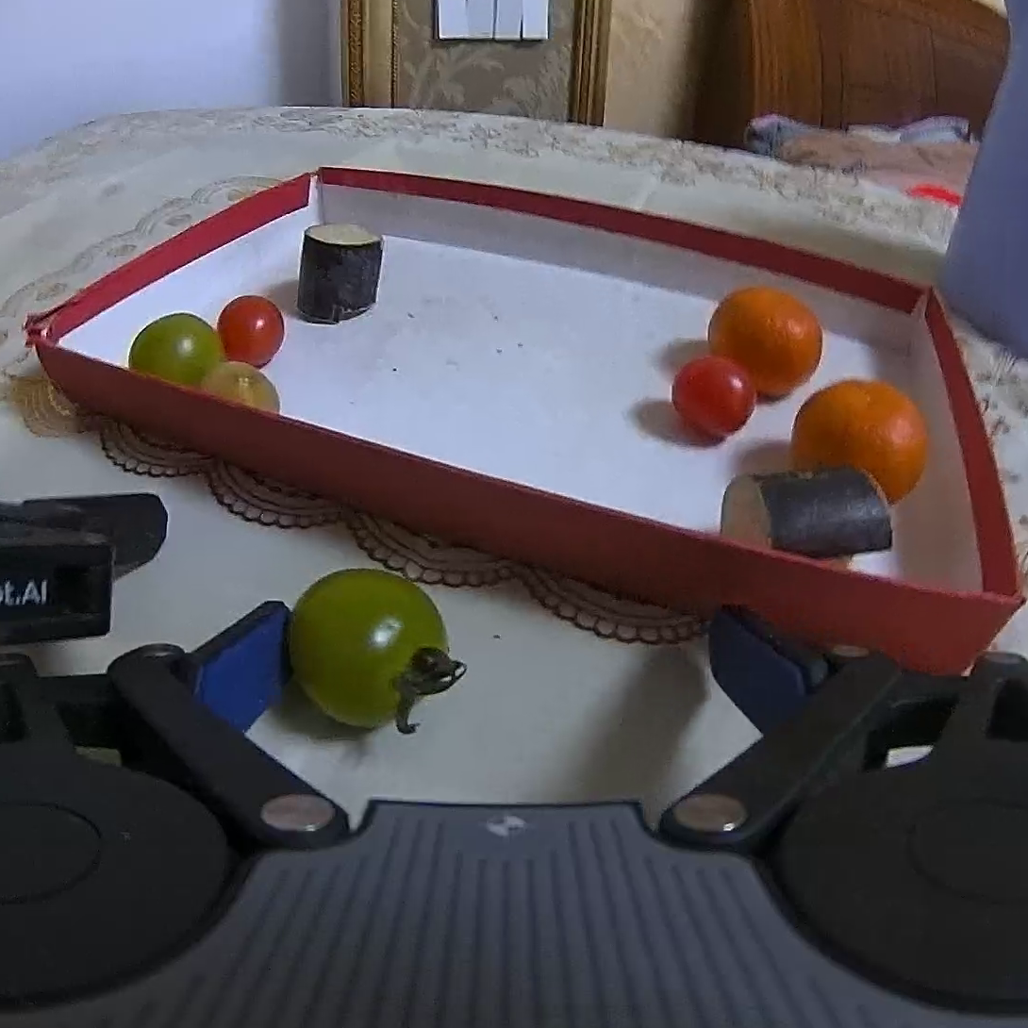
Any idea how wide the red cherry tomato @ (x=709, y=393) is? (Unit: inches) 1.1 in
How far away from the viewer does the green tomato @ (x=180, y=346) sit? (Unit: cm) 21.4 cm
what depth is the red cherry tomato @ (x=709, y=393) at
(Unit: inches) 8.5 in
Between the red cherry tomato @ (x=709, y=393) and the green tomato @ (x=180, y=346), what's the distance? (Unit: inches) 6.8 in
